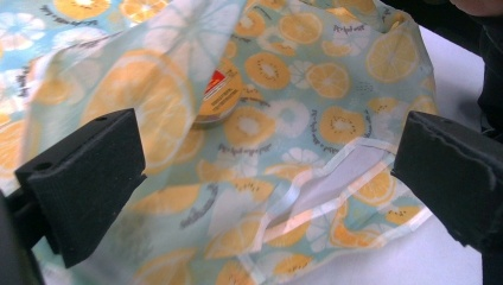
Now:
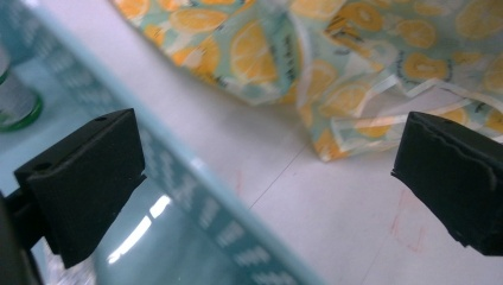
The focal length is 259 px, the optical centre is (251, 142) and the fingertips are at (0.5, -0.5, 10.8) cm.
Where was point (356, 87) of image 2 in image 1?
[244, 220]
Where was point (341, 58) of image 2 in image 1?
[204, 218]
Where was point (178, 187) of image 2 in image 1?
out of view
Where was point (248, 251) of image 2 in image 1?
out of view
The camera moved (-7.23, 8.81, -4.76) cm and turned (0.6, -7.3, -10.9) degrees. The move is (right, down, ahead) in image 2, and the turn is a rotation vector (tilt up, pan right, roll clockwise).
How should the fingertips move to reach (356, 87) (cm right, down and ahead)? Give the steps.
In image 1: (244, 220)
Lens distortion: small
Without the rotation = (244, 220) rotated by (-0.6, 7.3, 10.9) degrees = (262, 223)
Parallax in y = 223 - 87 = 136 px
Pixels from centre = 223 - 142 = 81 px
Depth = (focal length · move down - pixels from centre · move ahead) / parallax = (259 · 8.81 - 81 · (-4.76)) / 136 = (2281.79 - (-385.56)) / 136 = 2667.35 / 136 = 19.6 cm
Right of the camera = (x - centre x) · depth / focal length = (356 - 251) · 19.6 / 259 = 7.9 cm
Down from the camera = (y - centre y) · depth / focal length = (87 - 142) · 19.6 / 259 = -4.2 cm
Offset = (right, down, depth) - fingertips = (7.9, -4.2, 19.6) - (0.5, -0.5, 10.8) = (7.4, -3.7, 8.8) cm
Is that point where the fingertips would close? no
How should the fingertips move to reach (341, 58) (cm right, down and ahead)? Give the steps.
In image 1: (204, 218)
Lens distortion: small
Without the rotation = (204, 218) rotated by (-0.6, 7.3, 10.9) degrees = (224, 213)
Parallax in y = 213 - 58 = 155 px
Pixels from centre = 213 - 142 = 71 px
Depth = (focal length · move down - pixels from centre · move ahead) / parallax = (259 · 8.81 - 71 · (-4.76)) / 155 = (2281.79 - (-337.96)) / 155 = 2619.75 / 155 = 16.9 cm
Right of the camera = (x - centre x) · depth / focal length = (341 - 251) · 16.9 / 259 = 5.9 cm
Down from the camera = (y - centre y) · depth / focal length = (58 - 142) · 16.9 / 259 = -5.5 cm
Offset = (right, down, depth) - fingertips = (5.9, -5.5, 16.9) - (0.5, -0.5, 10.8) = (5.4, -5.0, 6.1) cm
Is that point where the fingertips would close? no
